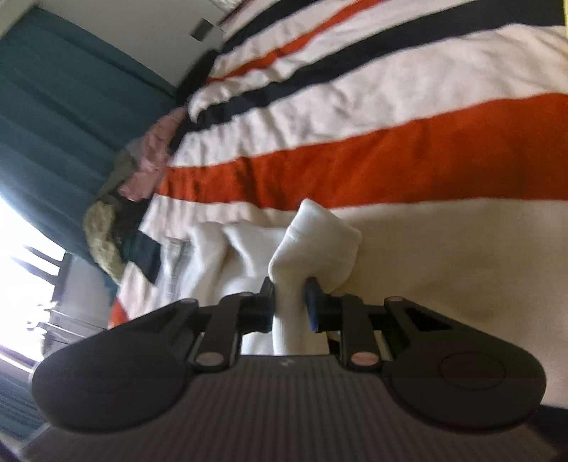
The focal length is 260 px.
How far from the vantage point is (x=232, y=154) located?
0.470 meters

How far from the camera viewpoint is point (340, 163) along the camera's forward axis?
0.864ft

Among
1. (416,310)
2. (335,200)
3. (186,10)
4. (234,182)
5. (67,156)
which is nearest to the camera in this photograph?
(416,310)

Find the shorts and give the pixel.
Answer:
(319, 242)

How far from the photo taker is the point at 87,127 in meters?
1.323

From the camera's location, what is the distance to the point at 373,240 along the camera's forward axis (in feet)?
0.637

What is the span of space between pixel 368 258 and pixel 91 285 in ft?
6.117

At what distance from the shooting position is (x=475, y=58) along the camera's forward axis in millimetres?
167

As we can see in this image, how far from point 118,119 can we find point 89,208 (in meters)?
0.670

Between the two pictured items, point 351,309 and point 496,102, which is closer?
point 351,309

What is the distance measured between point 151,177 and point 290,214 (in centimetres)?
116.3

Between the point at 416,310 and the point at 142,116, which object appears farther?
the point at 142,116

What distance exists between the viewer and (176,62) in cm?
148.5

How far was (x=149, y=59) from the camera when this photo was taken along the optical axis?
1481 mm

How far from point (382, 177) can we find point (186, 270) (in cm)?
32.2

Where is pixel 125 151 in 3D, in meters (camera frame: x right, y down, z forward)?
(-0.999, -0.427, 1.359)

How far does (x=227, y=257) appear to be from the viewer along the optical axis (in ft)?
0.983

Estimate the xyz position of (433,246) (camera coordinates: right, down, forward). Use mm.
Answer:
(94, 16, 154)
